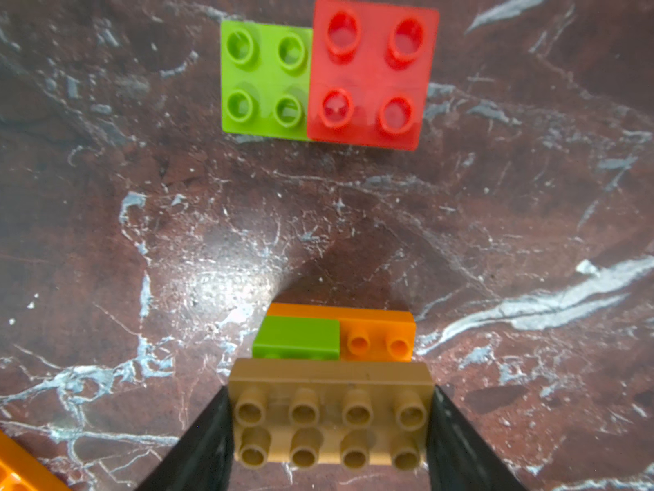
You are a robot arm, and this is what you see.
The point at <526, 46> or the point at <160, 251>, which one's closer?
the point at <526, 46>
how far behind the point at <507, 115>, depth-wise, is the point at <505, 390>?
1.4 inches
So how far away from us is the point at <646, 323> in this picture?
4.8 inches
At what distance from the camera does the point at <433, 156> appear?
4.1 inches
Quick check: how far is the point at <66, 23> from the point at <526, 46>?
6.4 inches
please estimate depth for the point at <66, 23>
3.9 inches
